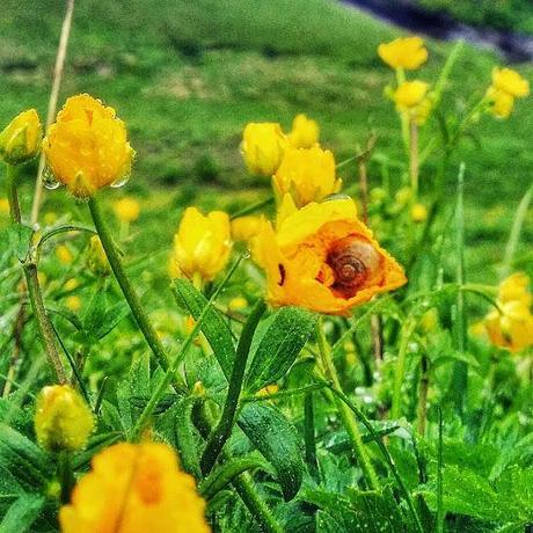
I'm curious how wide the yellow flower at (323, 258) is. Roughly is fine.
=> Looks like 3 cm.
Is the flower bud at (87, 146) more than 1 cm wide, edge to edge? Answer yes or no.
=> Yes
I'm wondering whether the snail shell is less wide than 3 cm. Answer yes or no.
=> Yes
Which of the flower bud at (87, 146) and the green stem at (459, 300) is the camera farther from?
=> The green stem is further.
